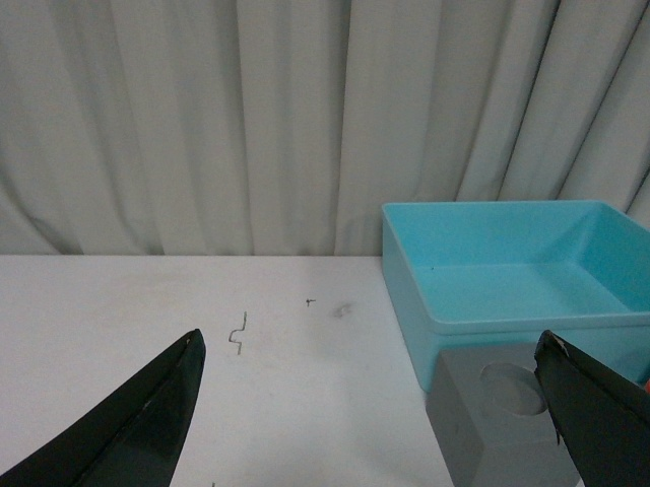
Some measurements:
1. The spot at pixel (395, 325) from the spot at pixel (627, 30), distance (cm)? Roughly is fine.
about 42 centimetres
2. The spot at pixel (272, 327): how much farther than the spot at pixel (307, 407) (cm)? Roughly is fine.
about 10 centimetres
3. How far is the spot at pixel (272, 327) away from the spot at pixel (29, 296) (cm)? Roughly is fine.
about 33 centimetres
